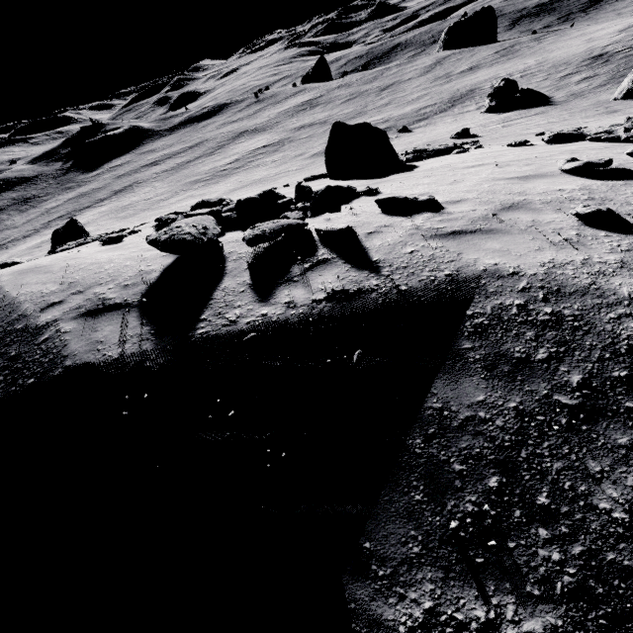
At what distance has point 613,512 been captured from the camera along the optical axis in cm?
237

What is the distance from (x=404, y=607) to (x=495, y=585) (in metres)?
0.67

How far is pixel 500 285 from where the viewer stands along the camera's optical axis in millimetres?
3949

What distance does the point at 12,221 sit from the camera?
73.1 meters

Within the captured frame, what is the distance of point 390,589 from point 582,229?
5.42 meters

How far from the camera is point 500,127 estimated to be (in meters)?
25.5

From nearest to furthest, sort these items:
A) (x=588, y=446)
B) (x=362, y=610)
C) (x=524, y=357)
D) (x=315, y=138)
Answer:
(x=362, y=610) < (x=588, y=446) < (x=524, y=357) < (x=315, y=138)

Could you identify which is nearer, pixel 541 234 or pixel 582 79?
pixel 541 234

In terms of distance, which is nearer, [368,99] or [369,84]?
[368,99]

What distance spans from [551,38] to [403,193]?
6909 cm

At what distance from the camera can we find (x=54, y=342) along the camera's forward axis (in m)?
4.73

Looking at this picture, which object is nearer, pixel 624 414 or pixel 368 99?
pixel 624 414

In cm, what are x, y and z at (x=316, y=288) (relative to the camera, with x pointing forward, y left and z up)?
(452, -1, 40)

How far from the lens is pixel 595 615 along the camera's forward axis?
2.06m

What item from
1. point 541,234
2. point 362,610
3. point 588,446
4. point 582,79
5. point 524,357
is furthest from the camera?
point 582,79

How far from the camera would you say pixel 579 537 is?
233 cm

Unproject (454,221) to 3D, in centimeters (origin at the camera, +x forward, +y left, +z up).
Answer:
(577, -251, 174)

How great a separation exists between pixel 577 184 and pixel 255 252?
697 centimetres

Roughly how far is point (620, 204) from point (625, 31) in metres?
58.2

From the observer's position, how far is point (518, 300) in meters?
3.75

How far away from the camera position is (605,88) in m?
27.2

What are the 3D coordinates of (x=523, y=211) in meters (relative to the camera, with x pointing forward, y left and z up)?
(5.76, -3.77, 1.92)

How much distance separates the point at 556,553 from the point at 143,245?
29.0 feet
